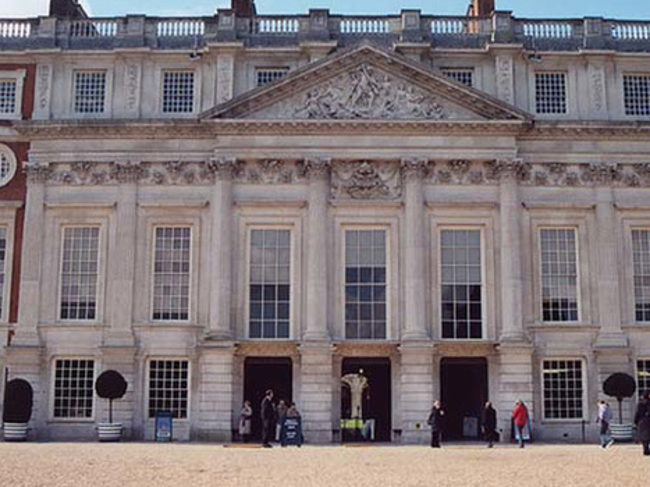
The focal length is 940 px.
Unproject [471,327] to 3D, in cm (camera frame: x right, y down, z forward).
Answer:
(495, 285, 3188)

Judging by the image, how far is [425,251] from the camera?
3177 cm

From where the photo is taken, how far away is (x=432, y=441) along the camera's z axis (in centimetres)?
2866

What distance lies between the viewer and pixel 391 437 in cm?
3141

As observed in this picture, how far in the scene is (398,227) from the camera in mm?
32155

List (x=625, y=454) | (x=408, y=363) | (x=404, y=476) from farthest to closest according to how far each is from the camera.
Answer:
(x=408, y=363) → (x=625, y=454) → (x=404, y=476)

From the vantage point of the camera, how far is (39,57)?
34.0 meters

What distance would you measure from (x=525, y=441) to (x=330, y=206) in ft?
33.0

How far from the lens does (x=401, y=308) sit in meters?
31.7

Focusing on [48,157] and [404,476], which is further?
[48,157]

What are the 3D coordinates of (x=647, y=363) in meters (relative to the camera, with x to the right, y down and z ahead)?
(10.96, 4.09, 31.76)

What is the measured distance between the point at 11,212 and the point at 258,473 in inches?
718

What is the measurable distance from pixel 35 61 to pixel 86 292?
339 inches

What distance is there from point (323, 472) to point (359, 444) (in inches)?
436

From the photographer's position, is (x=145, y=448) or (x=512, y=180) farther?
(x=512, y=180)

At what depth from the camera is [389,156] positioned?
32.2 meters

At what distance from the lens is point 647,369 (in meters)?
31.7

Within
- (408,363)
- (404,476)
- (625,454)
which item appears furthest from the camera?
(408,363)

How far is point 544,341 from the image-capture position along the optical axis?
3162 cm

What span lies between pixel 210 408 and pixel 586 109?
1667cm

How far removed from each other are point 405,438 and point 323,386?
10.3 feet

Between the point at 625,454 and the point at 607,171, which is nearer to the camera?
the point at 625,454

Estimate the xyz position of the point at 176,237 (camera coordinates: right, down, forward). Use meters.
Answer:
(-5.17, -0.22, 32.95)
